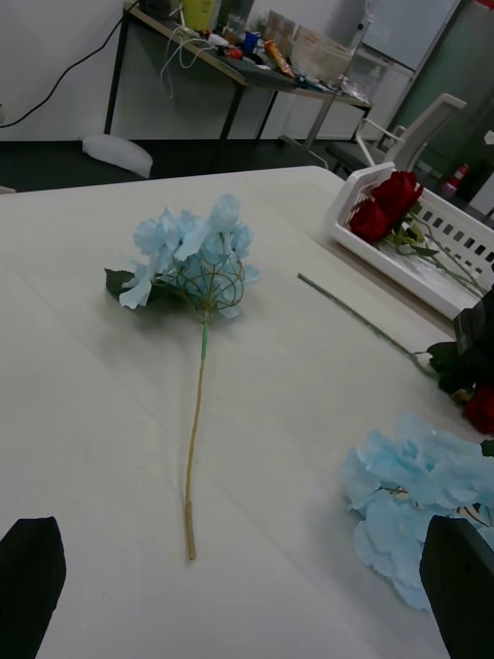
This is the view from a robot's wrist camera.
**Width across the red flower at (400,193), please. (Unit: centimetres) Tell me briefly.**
For the red flower at (400,193), the width is 6.7 centimetres.

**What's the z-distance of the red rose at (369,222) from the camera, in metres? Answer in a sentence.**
The red rose at (369,222) lies at roughly 0.723 metres from the camera.

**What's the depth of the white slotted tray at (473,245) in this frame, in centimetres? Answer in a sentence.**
Seen from the camera, the white slotted tray at (473,245) lies at a depth of 81.4 centimetres.

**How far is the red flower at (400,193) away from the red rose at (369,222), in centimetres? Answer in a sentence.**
The vector from the red flower at (400,193) to the red rose at (369,222) has a length of 8.2 centimetres.

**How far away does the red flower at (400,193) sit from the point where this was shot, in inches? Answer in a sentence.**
The distance between the lens and the red flower at (400,193) is 28.8 inches.

